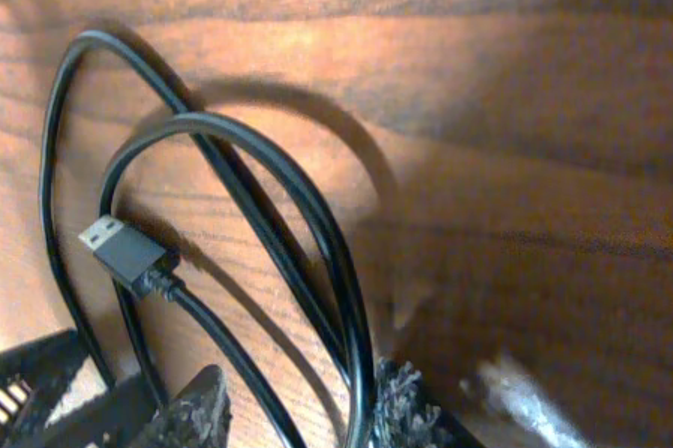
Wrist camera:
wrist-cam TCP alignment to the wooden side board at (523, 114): 29 mm to the right, then 59 mm up
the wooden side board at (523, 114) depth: 62 mm
